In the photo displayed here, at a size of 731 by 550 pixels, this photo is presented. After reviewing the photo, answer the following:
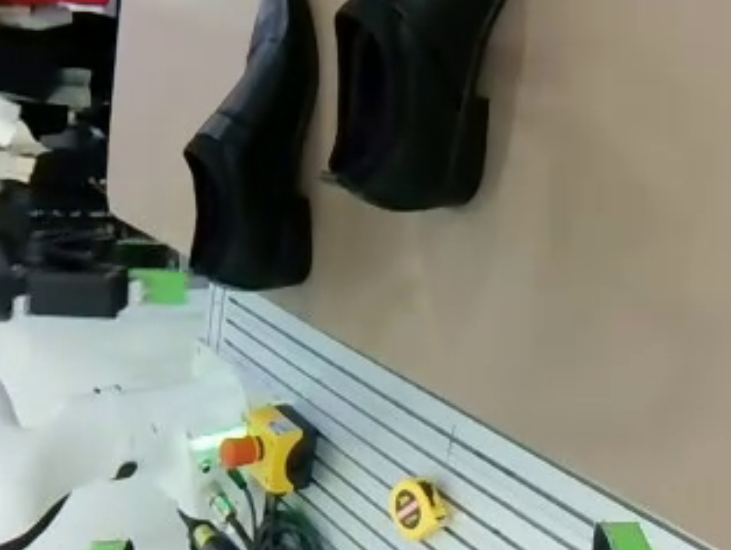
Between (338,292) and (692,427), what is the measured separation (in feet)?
1.10

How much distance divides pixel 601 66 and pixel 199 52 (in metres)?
0.54

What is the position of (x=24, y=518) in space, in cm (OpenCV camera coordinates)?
(-38.3, 27.1, 87.0)

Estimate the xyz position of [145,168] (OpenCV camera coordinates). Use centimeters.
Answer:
(-26.9, -13.1, 100.7)

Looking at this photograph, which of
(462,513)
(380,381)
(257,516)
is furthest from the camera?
(257,516)

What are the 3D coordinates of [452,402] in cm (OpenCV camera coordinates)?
(6.1, 8.7, 57.8)

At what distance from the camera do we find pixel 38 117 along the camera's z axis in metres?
1.91

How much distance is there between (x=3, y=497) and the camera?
0.85 meters

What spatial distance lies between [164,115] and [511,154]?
1.815 feet

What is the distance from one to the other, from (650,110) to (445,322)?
8.40 inches

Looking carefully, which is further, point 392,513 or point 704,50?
point 392,513

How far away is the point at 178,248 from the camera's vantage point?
934mm

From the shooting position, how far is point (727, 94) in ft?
1.31

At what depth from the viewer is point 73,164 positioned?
123.52 inches

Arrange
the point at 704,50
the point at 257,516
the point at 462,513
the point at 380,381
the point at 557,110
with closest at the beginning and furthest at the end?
the point at 704,50, the point at 557,110, the point at 462,513, the point at 380,381, the point at 257,516

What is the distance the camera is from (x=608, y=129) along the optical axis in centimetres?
46.4

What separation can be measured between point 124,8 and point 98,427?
1.807 ft

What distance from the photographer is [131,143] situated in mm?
1050

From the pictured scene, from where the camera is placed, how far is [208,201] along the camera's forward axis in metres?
0.69

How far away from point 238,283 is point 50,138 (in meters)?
1.45

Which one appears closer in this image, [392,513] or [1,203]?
[1,203]

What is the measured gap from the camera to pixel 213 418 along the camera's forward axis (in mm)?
1048

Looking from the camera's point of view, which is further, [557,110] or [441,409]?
[441,409]
